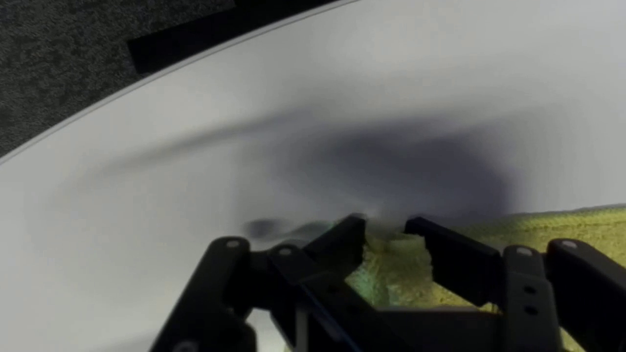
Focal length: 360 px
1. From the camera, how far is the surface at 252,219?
15.1 cm
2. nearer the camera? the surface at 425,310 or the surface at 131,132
The surface at 425,310
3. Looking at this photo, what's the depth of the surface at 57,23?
78.2 cm
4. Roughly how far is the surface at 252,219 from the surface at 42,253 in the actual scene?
9.0 cm
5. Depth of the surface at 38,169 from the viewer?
14.1 cm
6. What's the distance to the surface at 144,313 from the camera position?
15.8 cm
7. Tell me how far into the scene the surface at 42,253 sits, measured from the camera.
15.2 cm
